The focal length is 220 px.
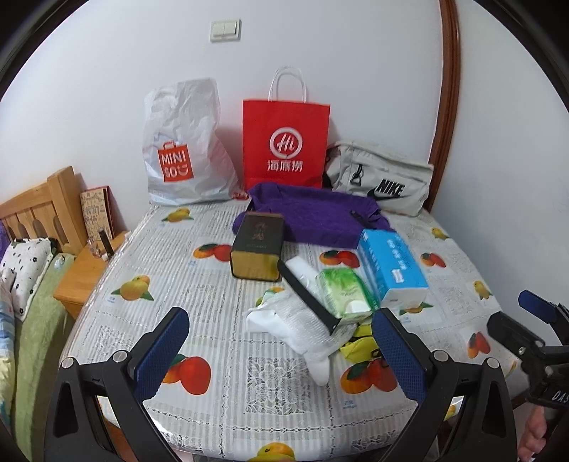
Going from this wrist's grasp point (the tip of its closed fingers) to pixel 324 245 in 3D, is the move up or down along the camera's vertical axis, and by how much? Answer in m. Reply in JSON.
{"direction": "up", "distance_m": 0.038}

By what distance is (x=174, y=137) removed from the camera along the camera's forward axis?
0.408 m

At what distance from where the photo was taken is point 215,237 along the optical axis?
0.447 metres

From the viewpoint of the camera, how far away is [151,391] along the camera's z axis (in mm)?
61

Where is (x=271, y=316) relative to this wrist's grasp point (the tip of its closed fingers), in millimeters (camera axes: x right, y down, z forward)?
(-12, 51, 131)

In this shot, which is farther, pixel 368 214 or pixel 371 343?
pixel 368 214

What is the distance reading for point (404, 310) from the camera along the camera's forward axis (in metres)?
0.323

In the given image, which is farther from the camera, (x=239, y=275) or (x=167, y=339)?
(x=239, y=275)

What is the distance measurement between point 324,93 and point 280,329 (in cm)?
65.7

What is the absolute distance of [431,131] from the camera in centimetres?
61.6

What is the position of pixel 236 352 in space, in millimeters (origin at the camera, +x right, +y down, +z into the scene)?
(-58, 137, 258)

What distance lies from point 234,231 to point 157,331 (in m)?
0.381

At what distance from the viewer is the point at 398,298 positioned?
12.02 inches

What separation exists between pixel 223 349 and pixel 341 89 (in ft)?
2.419

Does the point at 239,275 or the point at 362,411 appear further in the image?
the point at 239,275

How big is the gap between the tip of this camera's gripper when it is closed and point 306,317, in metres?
0.150

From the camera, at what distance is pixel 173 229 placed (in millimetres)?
464

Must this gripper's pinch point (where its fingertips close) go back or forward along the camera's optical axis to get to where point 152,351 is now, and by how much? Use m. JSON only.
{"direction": "back", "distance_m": 0.062}

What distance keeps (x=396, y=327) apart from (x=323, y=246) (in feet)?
1.203

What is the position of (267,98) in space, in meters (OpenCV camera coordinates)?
(-0.041, -0.446, 0.545)

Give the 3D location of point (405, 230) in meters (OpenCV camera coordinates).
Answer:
(0.343, -0.046, 0.533)

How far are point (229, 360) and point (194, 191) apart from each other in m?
0.414

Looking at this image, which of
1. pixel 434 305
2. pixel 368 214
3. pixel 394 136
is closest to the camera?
pixel 434 305

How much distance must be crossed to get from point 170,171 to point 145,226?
0.486ft

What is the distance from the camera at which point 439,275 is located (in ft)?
1.298

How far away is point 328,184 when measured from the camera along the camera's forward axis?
0.654 metres

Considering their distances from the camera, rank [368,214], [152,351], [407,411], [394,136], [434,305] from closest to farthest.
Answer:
[152,351] < [407,411] < [434,305] < [368,214] < [394,136]
